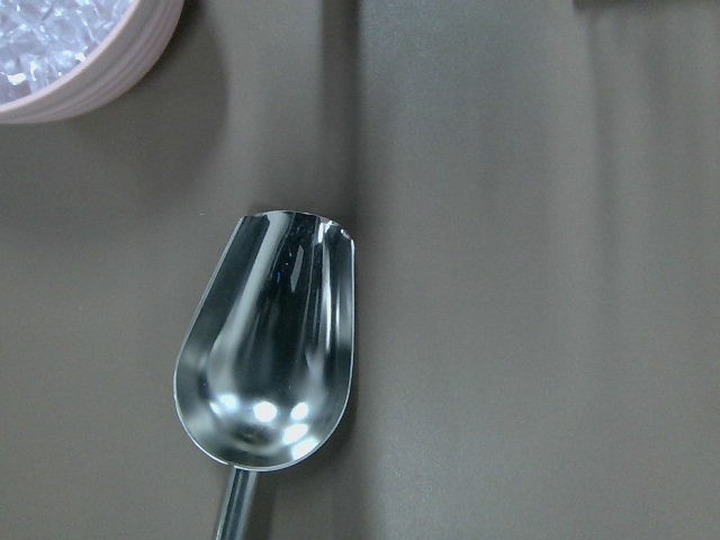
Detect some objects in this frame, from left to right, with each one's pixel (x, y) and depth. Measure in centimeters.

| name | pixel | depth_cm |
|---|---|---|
| pink bowl | [145, 29] | 25.8 |
| metal scoop | [262, 374] | 29.5 |

